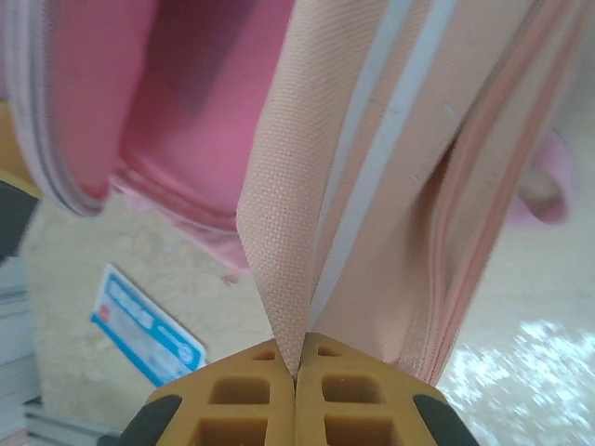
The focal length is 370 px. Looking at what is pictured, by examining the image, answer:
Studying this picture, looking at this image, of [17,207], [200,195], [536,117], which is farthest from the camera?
[200,195]

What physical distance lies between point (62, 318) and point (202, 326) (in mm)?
272

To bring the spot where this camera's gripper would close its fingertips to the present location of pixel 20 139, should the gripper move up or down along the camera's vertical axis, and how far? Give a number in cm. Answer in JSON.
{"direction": "up", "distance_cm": 6.5}

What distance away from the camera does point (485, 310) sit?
230mm

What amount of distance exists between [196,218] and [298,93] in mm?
207

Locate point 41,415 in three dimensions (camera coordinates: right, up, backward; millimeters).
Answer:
(-389, -299, -557)

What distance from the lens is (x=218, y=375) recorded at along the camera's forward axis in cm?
7.1

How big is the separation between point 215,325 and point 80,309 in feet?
0.790

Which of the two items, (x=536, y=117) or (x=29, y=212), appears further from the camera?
(x=536, y=117)

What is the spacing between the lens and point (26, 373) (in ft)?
1.904

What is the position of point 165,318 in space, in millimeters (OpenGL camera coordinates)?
(-139, -104, -389)

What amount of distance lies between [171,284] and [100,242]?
13.0 centimetres

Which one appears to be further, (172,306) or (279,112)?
(172,306)

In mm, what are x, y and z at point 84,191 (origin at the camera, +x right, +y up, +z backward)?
(-99, 14, -171)

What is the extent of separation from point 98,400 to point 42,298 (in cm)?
17.6

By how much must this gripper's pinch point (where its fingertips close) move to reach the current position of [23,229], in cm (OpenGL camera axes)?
(-12.1, 3.0, -6.7)

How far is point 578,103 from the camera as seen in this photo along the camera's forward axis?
199 millimetres

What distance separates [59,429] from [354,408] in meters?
0.649

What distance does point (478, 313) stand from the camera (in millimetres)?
232

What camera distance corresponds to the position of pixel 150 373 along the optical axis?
1.338 feet

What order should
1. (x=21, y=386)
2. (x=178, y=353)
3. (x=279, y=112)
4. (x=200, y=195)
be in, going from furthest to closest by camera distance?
(x=21, y=386) > (x=178, y=353) > (x=200, y=195) > (x=279, y=112)

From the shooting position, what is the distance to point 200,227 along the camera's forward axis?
0.264m

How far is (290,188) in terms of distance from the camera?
7.1 centimetres

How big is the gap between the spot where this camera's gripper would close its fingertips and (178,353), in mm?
328

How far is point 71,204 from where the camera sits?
6.57 inches

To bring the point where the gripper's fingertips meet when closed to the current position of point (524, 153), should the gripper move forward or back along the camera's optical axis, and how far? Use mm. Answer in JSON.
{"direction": "forward", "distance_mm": 99}

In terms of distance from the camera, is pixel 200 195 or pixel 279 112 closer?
pixel 279 112
